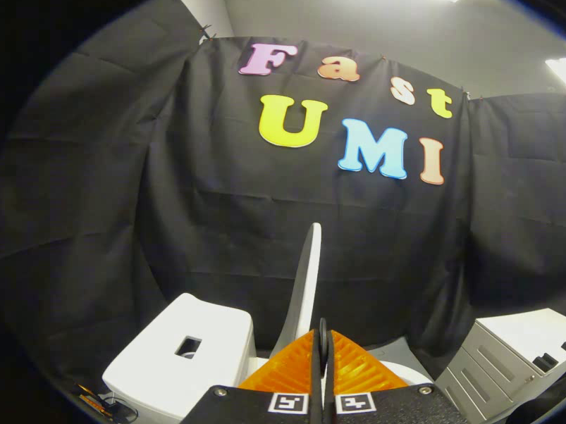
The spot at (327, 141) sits 40.8 in from the camera.
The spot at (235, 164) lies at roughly 39.1 in from the camera.
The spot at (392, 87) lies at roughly 43.1 in from the camera.
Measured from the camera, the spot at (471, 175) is 40.8 in away.
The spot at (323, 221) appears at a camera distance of 39.9 in.
